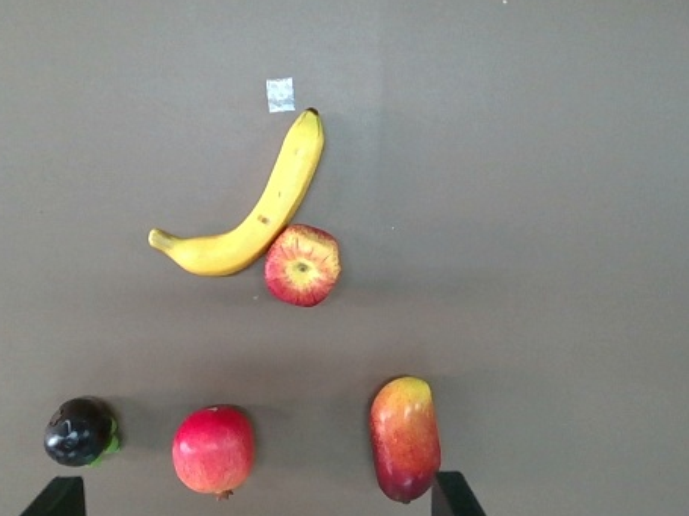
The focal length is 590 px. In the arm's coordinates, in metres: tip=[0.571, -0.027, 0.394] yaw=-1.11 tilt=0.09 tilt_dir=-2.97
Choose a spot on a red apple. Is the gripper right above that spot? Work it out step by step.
Red apple: at (303, 267)
Spot straight below the gripper: (298, 269)
Error right in the image ≈ 0.004 m
Error up in the image ≈ 0.002 m
Image right, in the arm's axes = (cos(yaw), sin(yaw)) = (cos(-1.11), sin(-1.11)) = (0.445, -0.896)
Image up, in the arm's axes = (-sin(yaw), cos(yaw)) = (0.896, 0.445)
Move = error right * image right + error up * image up = 0.004 * (0.445, -0.896) + 0.002 * (0.896, 0.445) = (0.004, -0.003) m
New position = tip + move = (0.571, -0.027) + (0.004, -0.003) = (0.575, -0.030) m
Length of the move = sqrt(0.004^2 + (-0.003)^2) = 0.005 m
Lined up (within 0.02 m)? 0.005 < 0.02, so yes
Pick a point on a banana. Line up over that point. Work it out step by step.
Banana: at (220, 254)
Spot straight below the gripper: (298, 269)
Error right in the image ≈ -0.070 m
Error up in the image ≈ 0.009 m
Image right, in the arm's axes = (cos(yaw), sin(yaw)) = (cos(-1.11), sin(-1.11)) = (0.445, -0.896)
Image up, in the arm's axes = (-sin(yaw), cos(yaw)) = (0.896, 0.445)
Move = error right * image right + error up * image up = -0.070 * (0.445, -0.896) + 0.009 * (0.896, 0.445) = (-0.023, 0.067) m
New position = tip + move = (0.571, -0.027) + (-0.023, 0.067) = (0.548, 0.040) m
Length of the move = sqrt((-0.023)^2 + 0.067^2) = 0.071 m
Already lined up (within 0.02 m)? 0.071 >= 0.02, so no
